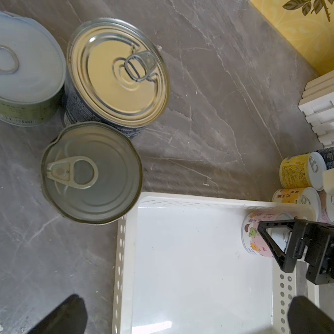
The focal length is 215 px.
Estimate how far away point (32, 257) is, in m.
0.225
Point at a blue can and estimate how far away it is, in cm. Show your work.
Position in the image: (117, 73)
Edge pixels: (67, 61), (168, 91)
Size in pixels = sqrt((168 - 67)^2 + (91 - 61)^2) = 105 px
Actual size: about 8.4 cm
Distance = focal length * actual size / size in pixels = 215 * 8.4 / 105 = 17.2 cm
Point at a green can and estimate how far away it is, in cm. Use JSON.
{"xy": [7, 63], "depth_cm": 17.7}
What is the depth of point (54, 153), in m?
0.152
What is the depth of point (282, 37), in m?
0.526
